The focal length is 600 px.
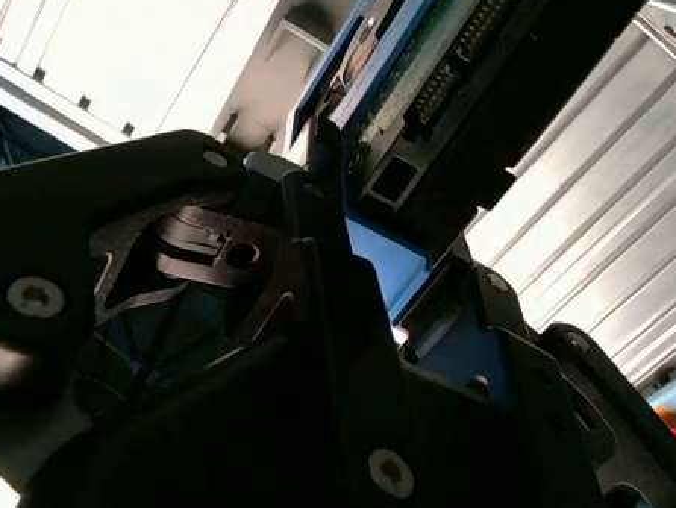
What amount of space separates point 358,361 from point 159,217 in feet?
0.15

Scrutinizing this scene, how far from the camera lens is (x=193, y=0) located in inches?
16.71

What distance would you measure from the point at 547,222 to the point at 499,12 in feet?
1.38

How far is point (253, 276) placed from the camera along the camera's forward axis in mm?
113

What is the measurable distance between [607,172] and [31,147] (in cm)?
129.3

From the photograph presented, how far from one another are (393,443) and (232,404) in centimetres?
2.0

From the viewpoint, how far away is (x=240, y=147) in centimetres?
47.2

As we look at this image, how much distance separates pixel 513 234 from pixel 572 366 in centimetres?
40.9

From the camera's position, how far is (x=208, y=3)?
1.396 feet

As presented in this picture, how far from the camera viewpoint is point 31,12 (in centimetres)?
43.3

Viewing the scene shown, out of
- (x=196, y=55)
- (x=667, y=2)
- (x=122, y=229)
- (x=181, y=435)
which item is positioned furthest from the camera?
(x=196, y=55)

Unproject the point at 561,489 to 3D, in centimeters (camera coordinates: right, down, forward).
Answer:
(2.9, 3.1, 8.0)

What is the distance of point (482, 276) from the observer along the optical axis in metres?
0.13

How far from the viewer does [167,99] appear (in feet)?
1.52

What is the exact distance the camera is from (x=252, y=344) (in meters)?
0.09

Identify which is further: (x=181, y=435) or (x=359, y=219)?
(x=359, y=219)

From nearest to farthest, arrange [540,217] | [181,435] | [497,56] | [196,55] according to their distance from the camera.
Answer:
1. [181,435]
2. [497,56]
3. [196,55]
4. [540,217]

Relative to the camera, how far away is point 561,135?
46.9 centimetres

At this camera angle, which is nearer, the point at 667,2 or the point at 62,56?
the point at 667,2

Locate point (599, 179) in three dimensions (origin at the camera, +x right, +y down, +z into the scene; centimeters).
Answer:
(21.2, -6.0, 48.7)

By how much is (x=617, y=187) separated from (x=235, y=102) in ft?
1.03

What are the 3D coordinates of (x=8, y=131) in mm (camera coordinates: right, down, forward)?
(-763, -284, 1347)
